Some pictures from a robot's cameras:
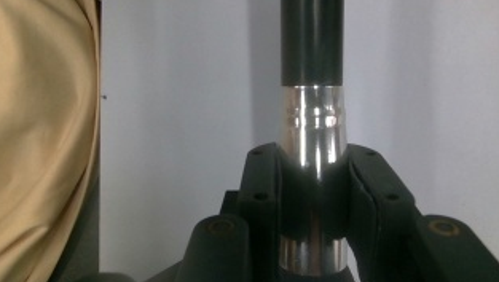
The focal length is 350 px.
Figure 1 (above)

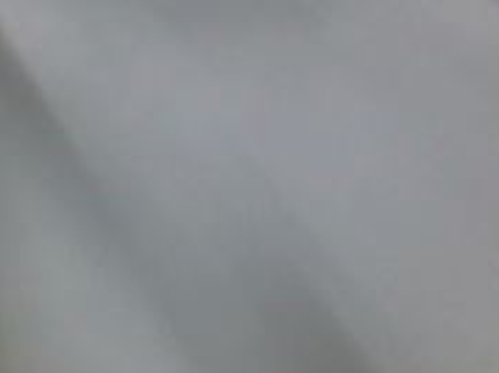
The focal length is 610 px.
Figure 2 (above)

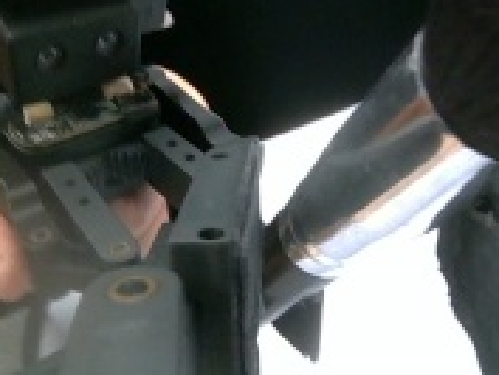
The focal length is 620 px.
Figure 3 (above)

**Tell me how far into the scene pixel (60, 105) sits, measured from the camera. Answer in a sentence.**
I'd estimate 0.204 metres.

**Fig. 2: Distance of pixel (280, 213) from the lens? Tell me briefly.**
Somewhere near 0.189 metres.

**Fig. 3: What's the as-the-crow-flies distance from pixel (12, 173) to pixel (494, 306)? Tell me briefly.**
Somewhere around 0.152 metres.

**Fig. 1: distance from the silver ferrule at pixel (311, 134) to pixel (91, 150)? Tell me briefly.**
0.203 metres

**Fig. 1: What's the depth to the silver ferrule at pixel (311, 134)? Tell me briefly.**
Depth: 0.076 metres.

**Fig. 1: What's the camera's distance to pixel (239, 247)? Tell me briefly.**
Estimated at 0.062 metres.

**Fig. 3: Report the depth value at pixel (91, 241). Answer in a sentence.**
That's 0.164 metres.

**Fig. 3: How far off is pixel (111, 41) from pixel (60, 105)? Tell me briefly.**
Roughly 0.027 metres.

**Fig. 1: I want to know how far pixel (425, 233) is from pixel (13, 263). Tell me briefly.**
roughly 0.251 metres

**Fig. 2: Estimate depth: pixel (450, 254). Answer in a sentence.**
It's 0.179 metres away.

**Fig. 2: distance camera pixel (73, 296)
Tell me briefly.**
Somewhere near 0.179 metres.

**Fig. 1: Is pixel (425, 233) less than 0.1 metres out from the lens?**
yes

